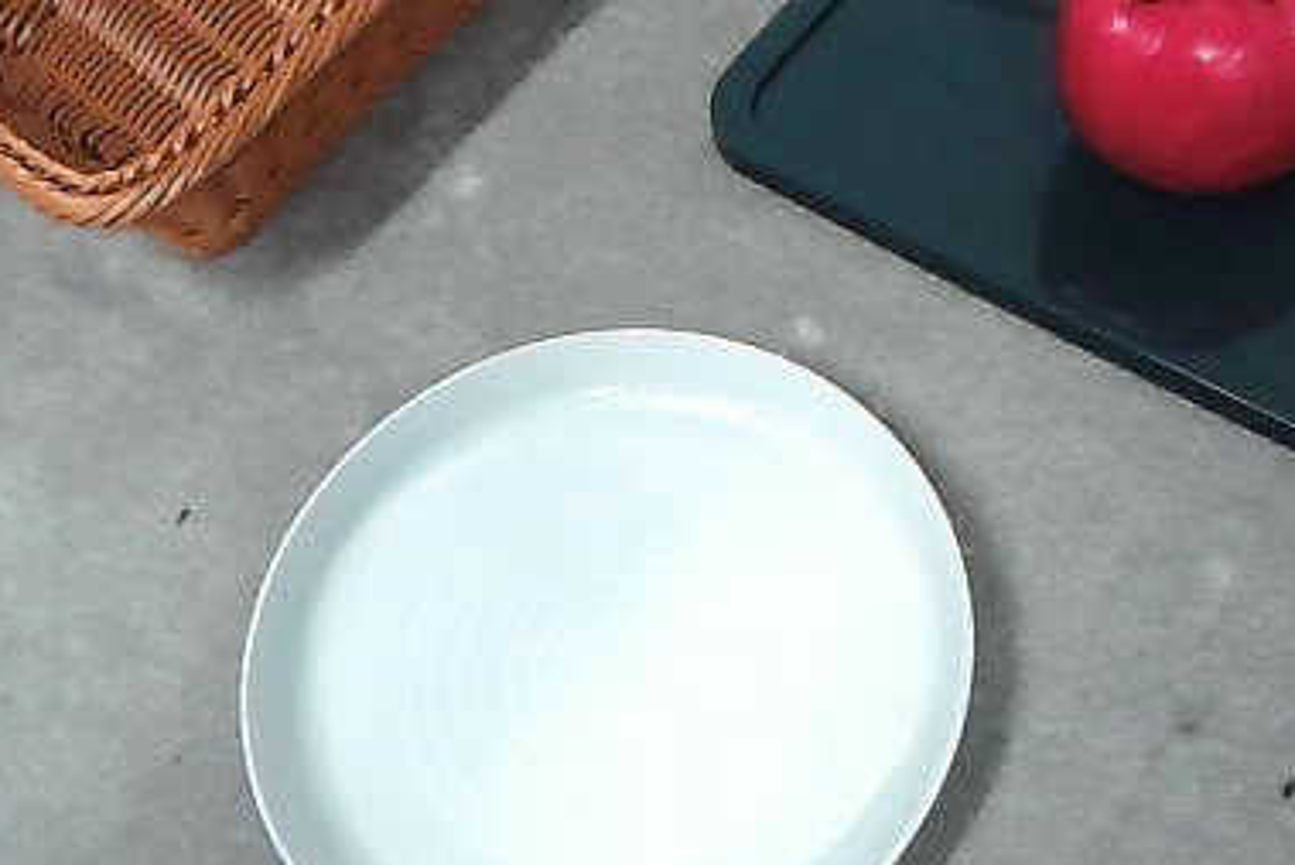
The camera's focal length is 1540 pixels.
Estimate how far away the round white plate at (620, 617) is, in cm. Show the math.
Real size ≈ 18.3 cm
Opposite edges: (245, 721), (968, 615)
Apparent size = sqrt((968 - 245)^2 + (721 - 615)^2) = 731 px
Depth = focal length * real size / apparent size = 1540 * 18.3 / 731 = 38.6 cm
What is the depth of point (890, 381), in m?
0.418
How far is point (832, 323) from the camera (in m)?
0.430
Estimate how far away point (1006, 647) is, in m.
0.376
